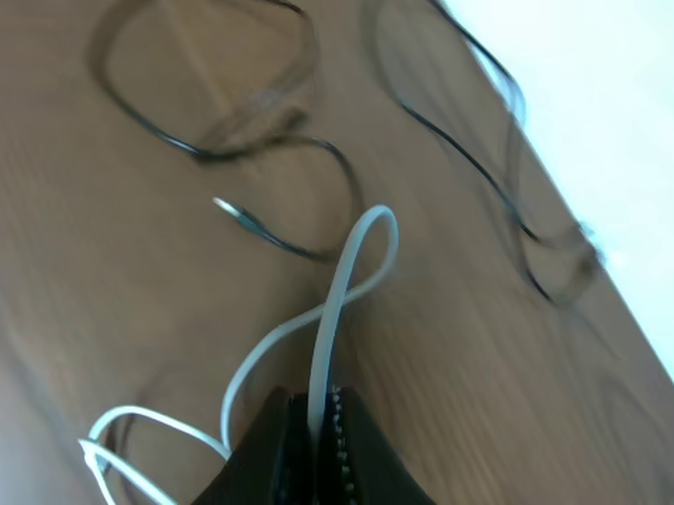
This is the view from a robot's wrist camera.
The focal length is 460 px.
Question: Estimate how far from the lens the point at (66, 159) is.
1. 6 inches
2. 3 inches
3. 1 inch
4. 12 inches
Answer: 4

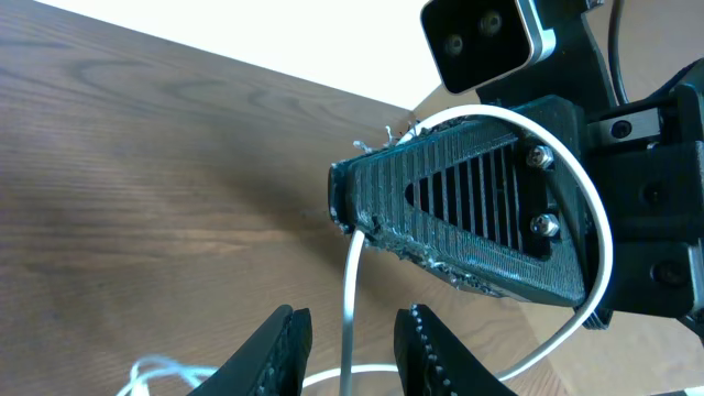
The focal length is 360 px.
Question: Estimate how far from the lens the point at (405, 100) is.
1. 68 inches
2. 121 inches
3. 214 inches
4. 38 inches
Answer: 4

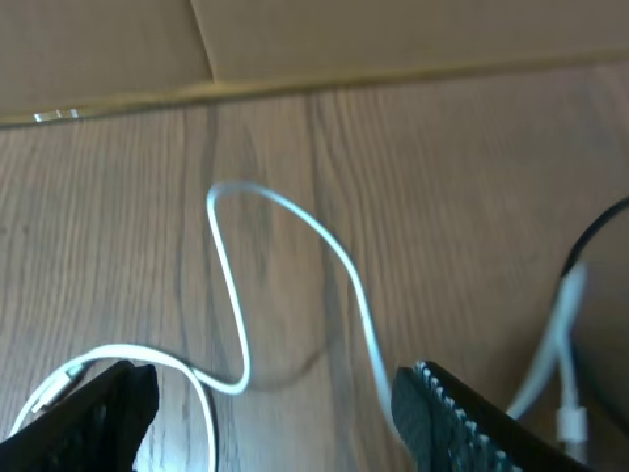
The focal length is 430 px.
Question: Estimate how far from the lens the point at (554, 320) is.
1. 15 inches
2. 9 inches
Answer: 2

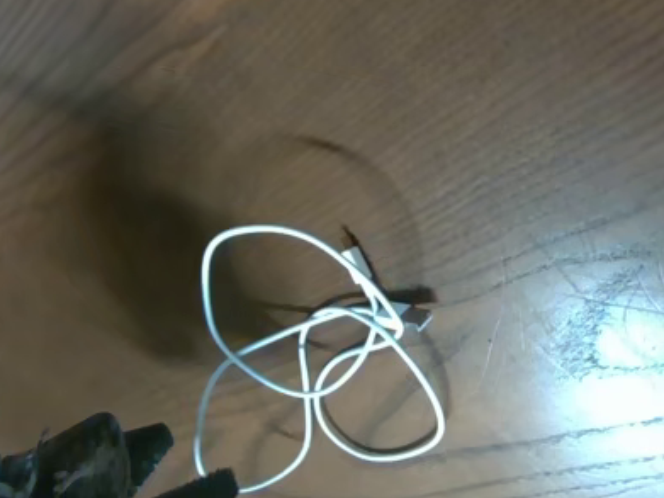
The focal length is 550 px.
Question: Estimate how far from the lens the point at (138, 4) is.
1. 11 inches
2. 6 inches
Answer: 1

